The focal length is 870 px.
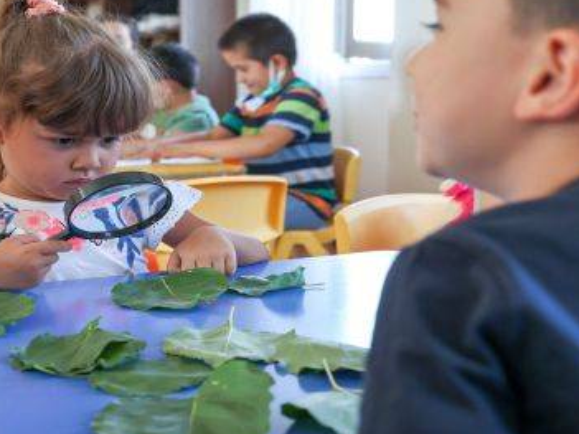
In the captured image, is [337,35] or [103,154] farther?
[337,35]

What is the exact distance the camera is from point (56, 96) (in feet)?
4.92

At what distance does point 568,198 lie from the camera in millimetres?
519

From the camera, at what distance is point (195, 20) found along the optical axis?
5.43m

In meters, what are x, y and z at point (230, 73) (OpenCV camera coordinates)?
(-0.38, -0.91, 5.52)

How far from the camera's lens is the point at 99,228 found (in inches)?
48.2

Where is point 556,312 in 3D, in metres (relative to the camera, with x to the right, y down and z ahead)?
(0.14, 0.05, 0.47)

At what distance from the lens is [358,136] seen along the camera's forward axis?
471 cm

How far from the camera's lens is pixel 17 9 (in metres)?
1.67

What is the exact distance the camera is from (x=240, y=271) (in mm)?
1400

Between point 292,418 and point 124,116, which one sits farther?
point 124,116

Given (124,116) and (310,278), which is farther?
(124,116)

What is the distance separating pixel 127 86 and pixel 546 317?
1.21m

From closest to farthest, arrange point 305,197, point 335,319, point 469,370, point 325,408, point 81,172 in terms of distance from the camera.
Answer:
1. point 469,370
2. point 325,408
3. point 335,319
4. point 81,172
5. point 305,197

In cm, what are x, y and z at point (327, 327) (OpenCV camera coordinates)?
(5, 13, 104)

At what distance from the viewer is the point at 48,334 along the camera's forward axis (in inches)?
36.9

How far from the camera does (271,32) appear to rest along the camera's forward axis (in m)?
3.69

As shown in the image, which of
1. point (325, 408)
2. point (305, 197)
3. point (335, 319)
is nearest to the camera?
point (325, 408)

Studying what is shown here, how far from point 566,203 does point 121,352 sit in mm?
513

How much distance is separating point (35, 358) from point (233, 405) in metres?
0.25

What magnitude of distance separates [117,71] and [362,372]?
2.96ft

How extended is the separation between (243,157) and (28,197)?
5.99ft

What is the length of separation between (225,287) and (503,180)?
0.62 m
